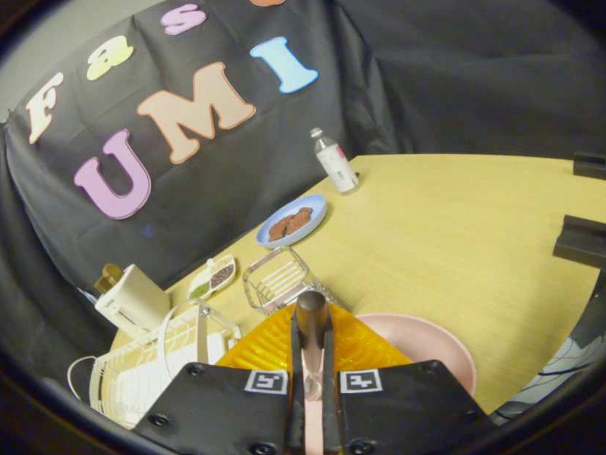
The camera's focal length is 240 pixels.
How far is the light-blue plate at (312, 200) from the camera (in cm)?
65.0
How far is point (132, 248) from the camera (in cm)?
73.7
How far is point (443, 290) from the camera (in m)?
0.235
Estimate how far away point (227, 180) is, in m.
0.844
